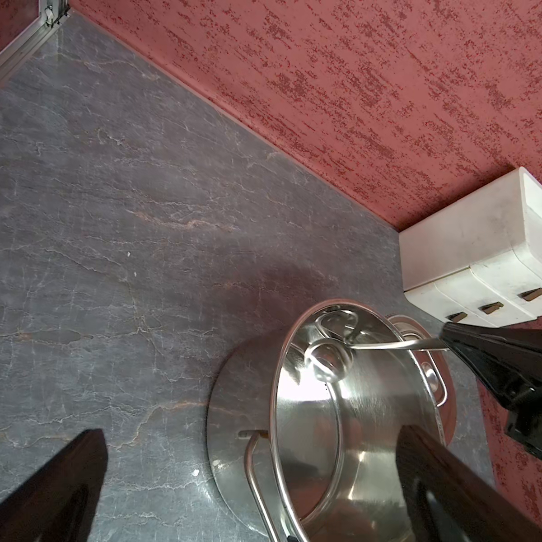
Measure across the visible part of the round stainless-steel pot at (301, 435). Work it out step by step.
Real size ≈ 29.6 cm
Edge pixels: (207, 420), (440, 420)
Size in the image = 440 - 207 = 233 px
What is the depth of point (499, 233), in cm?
59.7
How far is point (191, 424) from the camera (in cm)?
39.3
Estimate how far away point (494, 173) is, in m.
0.679
